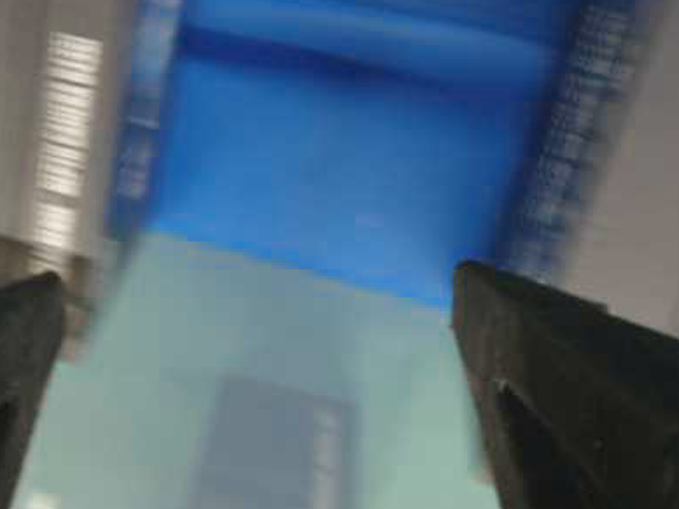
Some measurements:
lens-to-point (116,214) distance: 28.5 centimetres
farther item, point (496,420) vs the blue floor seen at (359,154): The blue floor seen at (359,154)
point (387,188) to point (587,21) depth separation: 5.9 centimetres
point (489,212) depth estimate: 35.3 centimetres
